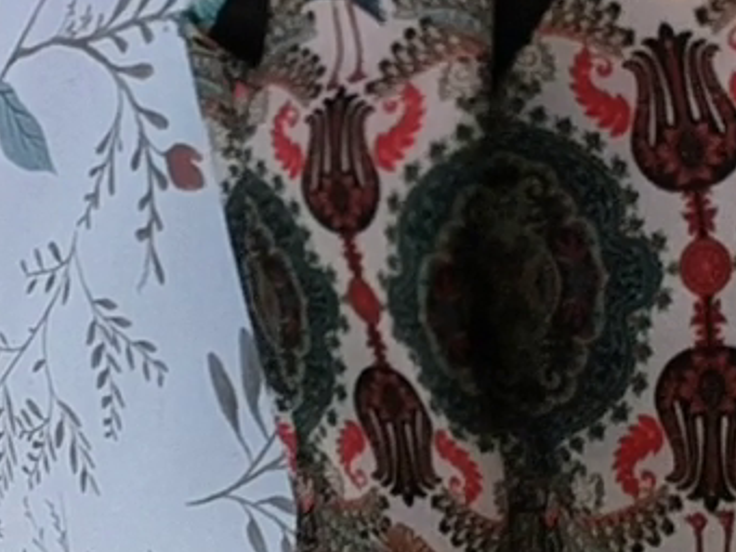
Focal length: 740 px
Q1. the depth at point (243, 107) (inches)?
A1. ~3.9 inches.

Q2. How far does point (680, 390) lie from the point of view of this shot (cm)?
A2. ~7.5 centimeters.

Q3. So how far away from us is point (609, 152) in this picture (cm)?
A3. ~7.7 centimeters.

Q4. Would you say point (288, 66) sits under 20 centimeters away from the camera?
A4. Yes.

